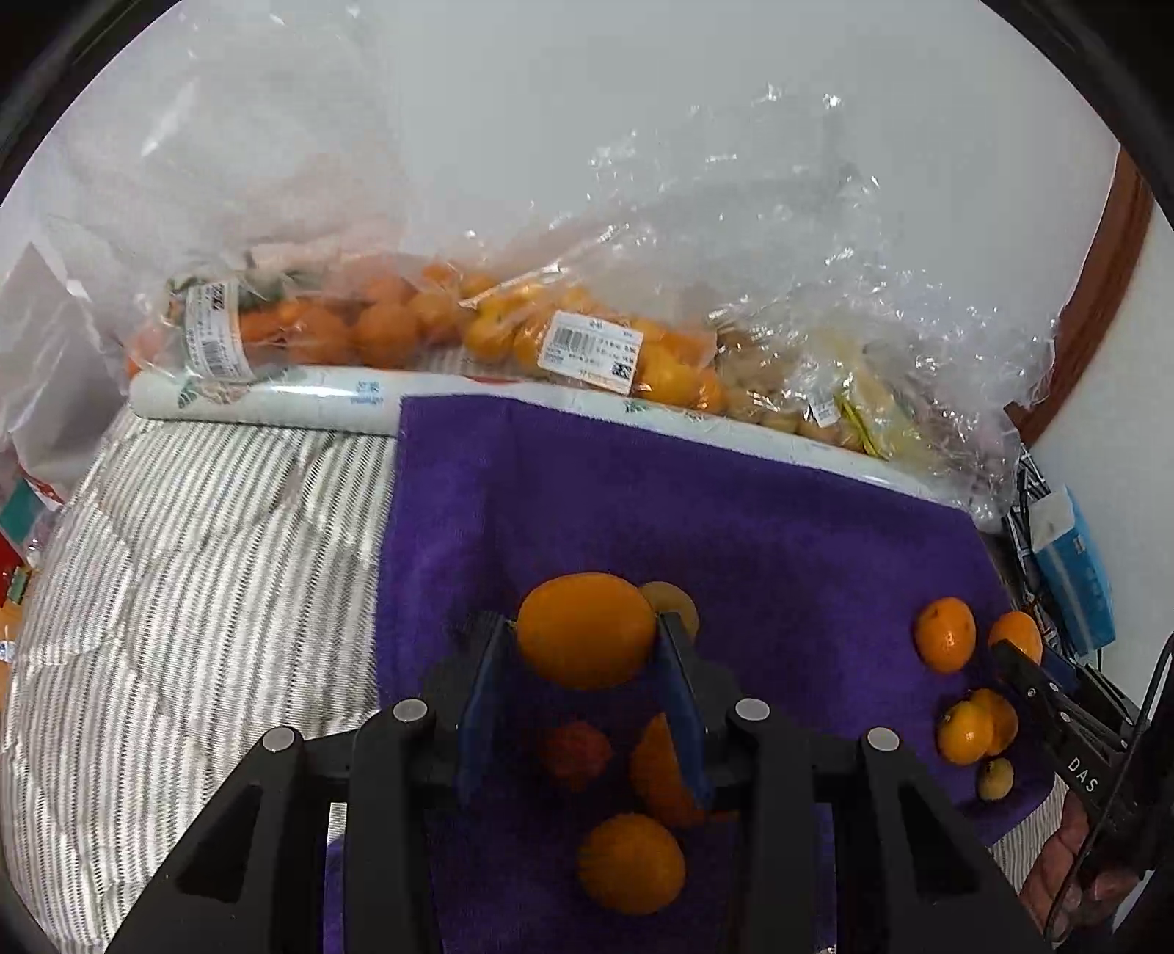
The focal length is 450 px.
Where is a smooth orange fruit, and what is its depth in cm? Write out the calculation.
Position in the image: (585, 630)
Endpoints: (516, 640), (654, 623)
Size in pixels = √((654 − 516)² + (640 − 623)²) = 139 px
Real size ≈ 3.5 cm
Distance from the camera = focal length × real size / size in pixels = 450 × 3.5 / 139 = 11.3 cm
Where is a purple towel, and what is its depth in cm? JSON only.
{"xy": [661, 500], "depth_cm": 19.9}
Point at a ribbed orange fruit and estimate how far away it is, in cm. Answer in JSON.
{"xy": [632, 863], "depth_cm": 9.3}
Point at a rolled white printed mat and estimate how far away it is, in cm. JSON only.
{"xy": [279, 397], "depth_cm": 18.2}
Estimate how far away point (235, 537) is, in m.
0.16
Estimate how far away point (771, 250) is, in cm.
24.4
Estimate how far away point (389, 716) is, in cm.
7.2
